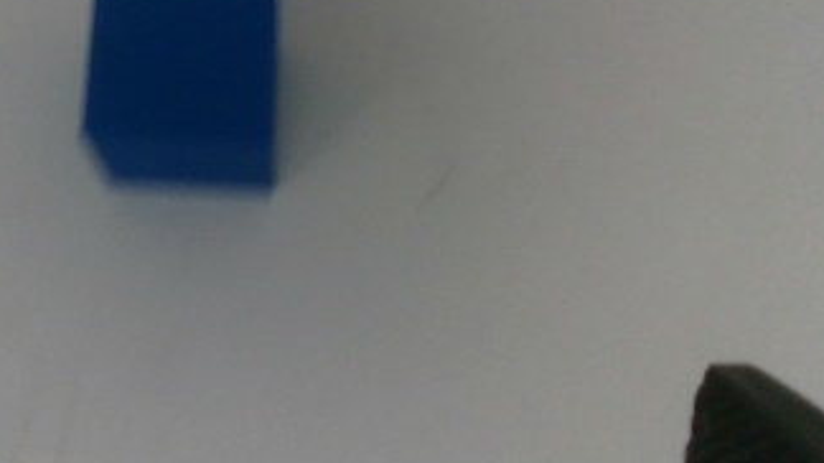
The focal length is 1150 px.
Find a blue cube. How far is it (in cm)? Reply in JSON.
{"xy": [184, 80], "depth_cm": 29.7}
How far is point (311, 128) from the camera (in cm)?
34.7
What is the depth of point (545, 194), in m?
0.340
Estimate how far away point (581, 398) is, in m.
0.320
